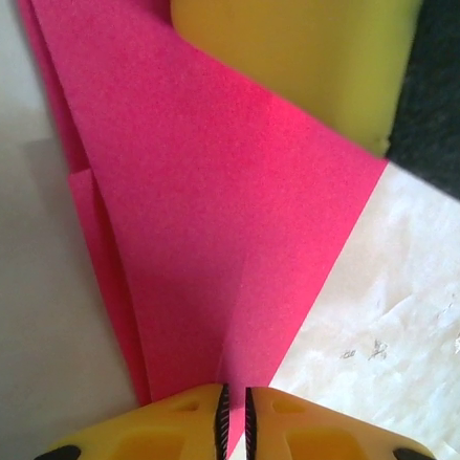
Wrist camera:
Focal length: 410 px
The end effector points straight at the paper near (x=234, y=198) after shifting 0 cm left and 5 cm up.
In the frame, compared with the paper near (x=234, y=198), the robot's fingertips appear lower.
